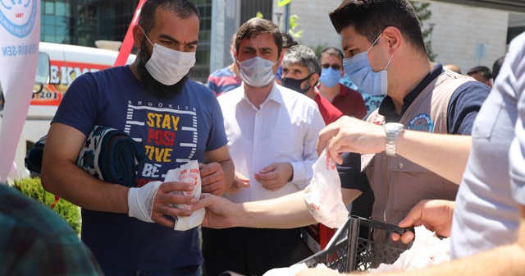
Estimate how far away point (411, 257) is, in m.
1.691
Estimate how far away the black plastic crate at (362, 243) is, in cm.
193.7
